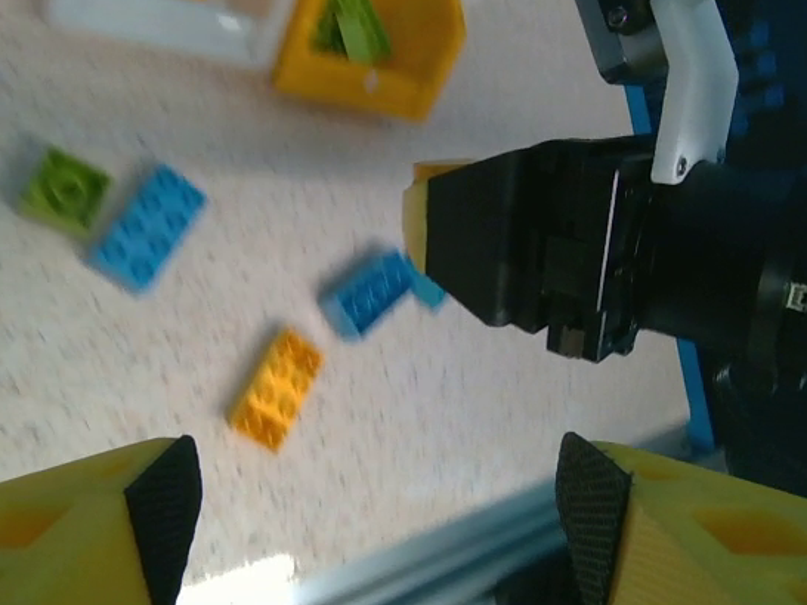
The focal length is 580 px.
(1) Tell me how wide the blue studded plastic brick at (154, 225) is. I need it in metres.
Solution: The blue studded plastic brick at (154, 225) has a width of 0.031 m.
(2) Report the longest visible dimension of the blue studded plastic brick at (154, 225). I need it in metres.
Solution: Measured along its longest side, the blue studded plastic brick at (154, 225) is about 0.064 m.
